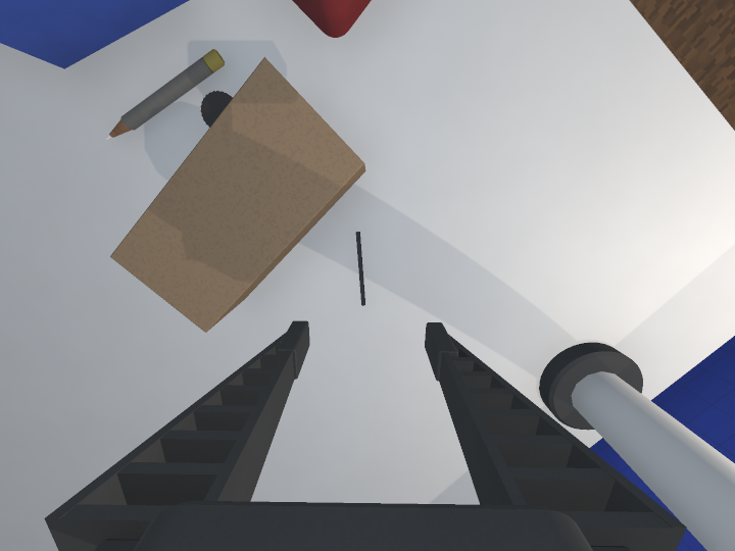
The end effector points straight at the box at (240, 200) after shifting 8.1 centimetres to the left and 6.3 centimetres up.
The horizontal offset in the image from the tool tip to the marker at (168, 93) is 15.2 centimetres to the left.
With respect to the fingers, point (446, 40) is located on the right.
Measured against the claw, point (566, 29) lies right.
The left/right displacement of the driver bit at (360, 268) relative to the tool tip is 0.7 centimetres to the left.
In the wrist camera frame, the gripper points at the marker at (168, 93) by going up.
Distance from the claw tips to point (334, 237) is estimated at 13.5 centimetres.
